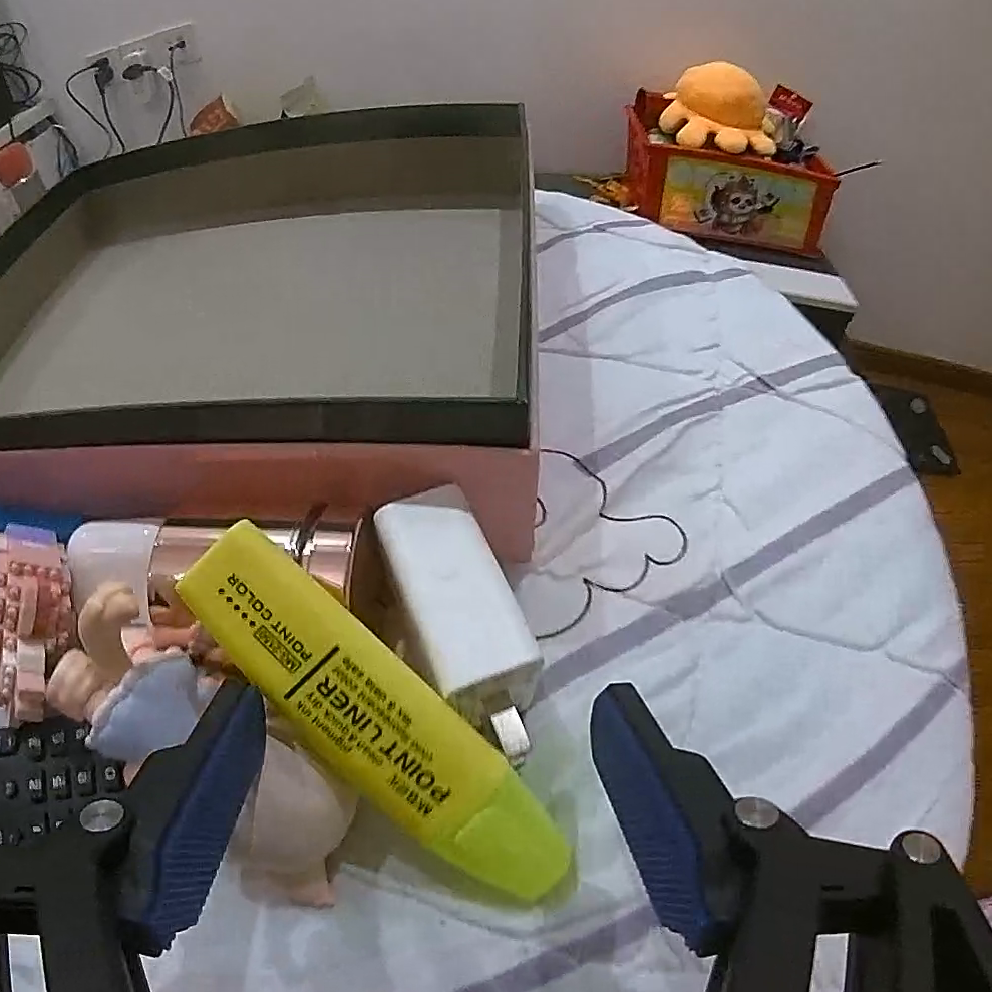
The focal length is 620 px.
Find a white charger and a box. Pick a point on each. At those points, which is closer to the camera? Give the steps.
White charger: at (472, 645), depth ≈ 12.8 cm
Box: at (695, 192), depth ≈ 76.7 cm
Comparison: 12.8 < 76.7
Closer: white charger
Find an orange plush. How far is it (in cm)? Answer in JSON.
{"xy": [717, 101], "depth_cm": 66.6}
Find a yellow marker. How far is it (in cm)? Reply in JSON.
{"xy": [355, 703], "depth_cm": 11.5}
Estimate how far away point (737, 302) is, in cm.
23.4
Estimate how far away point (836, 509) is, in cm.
17.2
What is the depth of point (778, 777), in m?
0.130
